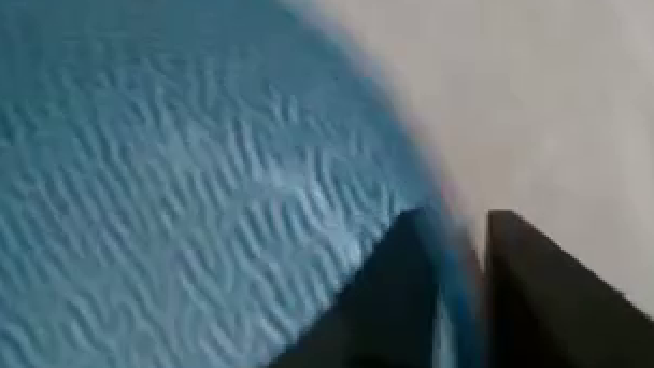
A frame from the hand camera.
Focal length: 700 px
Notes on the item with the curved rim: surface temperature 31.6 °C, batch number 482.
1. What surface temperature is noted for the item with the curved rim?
31.6 °C
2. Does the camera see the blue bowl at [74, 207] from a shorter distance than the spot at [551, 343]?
No.
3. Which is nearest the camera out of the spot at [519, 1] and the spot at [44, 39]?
spot at [44, 39]
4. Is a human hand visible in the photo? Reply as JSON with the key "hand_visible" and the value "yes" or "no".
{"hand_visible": "no"}
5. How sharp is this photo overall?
The photo is soft and somewhat blurry, with little fine detail.
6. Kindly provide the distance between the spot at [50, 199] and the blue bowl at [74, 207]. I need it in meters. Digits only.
0.005
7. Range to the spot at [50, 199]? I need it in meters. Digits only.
0.139
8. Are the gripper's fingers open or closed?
The gripper's fingers are slightly open, with a gap between their tips.
